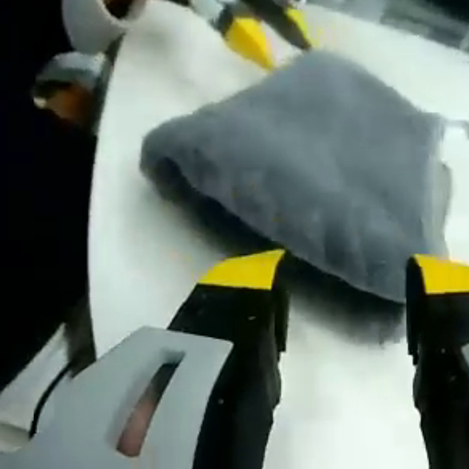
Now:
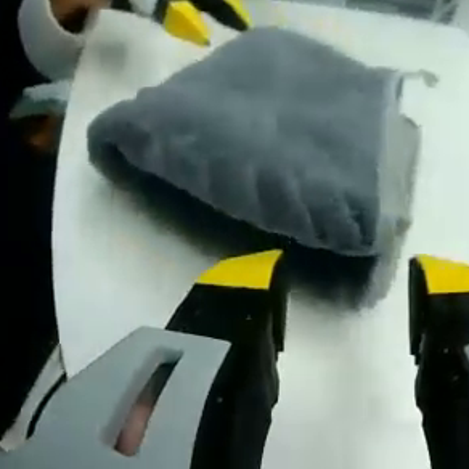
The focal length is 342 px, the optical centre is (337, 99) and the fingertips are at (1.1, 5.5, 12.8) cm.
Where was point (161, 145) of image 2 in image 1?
[227, 176]
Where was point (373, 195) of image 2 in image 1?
[418, 244]
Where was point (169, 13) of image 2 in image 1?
[233, 28]
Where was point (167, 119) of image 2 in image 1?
[232, 147]
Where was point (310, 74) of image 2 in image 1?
[368, 112]
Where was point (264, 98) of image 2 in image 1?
[323, 132]
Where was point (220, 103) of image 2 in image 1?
[281, 133]
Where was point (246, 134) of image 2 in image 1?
[305, 169]
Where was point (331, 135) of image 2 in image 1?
[382, 178]
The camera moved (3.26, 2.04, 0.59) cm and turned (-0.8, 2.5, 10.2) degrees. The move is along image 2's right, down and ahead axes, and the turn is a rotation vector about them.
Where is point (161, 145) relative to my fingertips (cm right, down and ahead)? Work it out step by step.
Match in image 1: (227, 176)
Lens distortion: too large to triangulate
Depth by eye ~ 13.3 cm
Right of the camera ~ -7.6 cm
Down from the camera ~ 2.0 cm
From the fingertips = (right, down, depth) - fingertips = (-7.6, 2.0, 13.3) - (1.1, 5.5, 12.8) = (-8.7, -3.5, 0.5) cm
Would the fingertips close on that exact spot? no
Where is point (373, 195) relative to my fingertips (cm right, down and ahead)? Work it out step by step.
Match in image 1: (418, 244)
Lens distortion: too large to triangulate
Depth by eye ~ 13.3 cm
Right of the camera = (x - centre x) * depth / focal length = (373 - 337) * 13.3 / 342 = 1.4 cm
Down from the camera = (y - centre y) * depth / focal length = (195 - 99) * 13.3 / 342 = 3.7 cm
From the fingertips = (right, down, depth) - fingertips = (1.4, 3.7, 13.3) - (1.1, 5.5, 12.8) = (0.3, -1.8, 0.5) cm
Would the fingertips close on that exact spot? maybe
